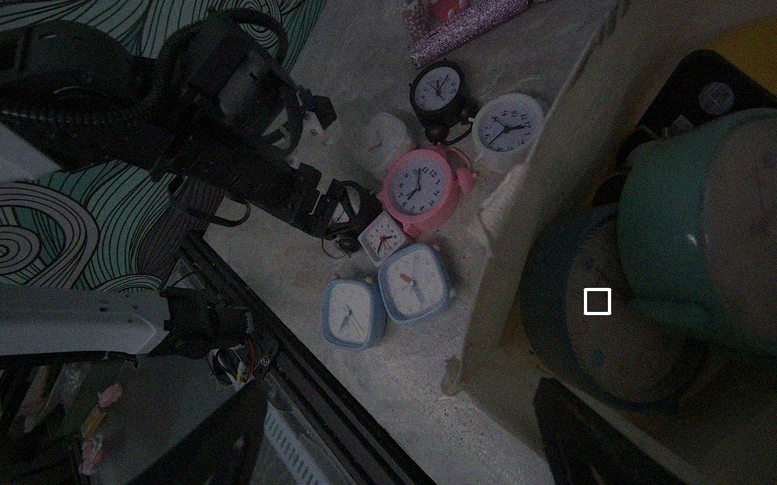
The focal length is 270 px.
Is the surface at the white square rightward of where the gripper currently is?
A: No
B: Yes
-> B
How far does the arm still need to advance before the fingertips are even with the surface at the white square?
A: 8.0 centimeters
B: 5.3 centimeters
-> A
